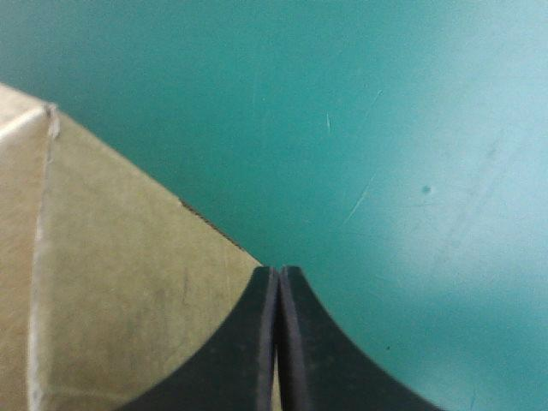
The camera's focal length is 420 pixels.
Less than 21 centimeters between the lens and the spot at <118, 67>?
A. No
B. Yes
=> A
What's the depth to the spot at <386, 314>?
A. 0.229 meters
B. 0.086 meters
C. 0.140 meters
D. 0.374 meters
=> A
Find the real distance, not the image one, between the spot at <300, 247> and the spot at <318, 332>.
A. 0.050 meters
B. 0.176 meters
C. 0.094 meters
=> B
